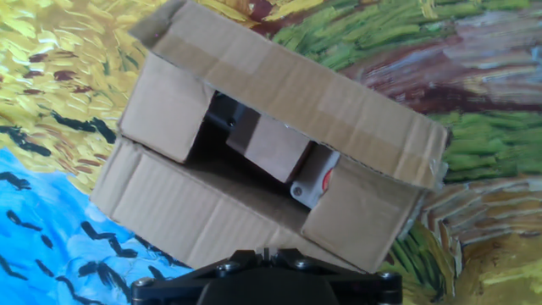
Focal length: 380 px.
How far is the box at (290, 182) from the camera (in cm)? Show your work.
True size: about 20.4 cm
Opposite edges: (129, 103), (395, 234)
Size in the image = sqrt((395 - 129)^2 + (234 - 103)^2) = 297 px
Distance = focal length * true size / size in the image = 380 * 20.4 / 297 = 26.1 cm
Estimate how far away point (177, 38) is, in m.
0.25
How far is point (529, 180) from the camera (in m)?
0.37
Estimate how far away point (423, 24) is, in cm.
38.0
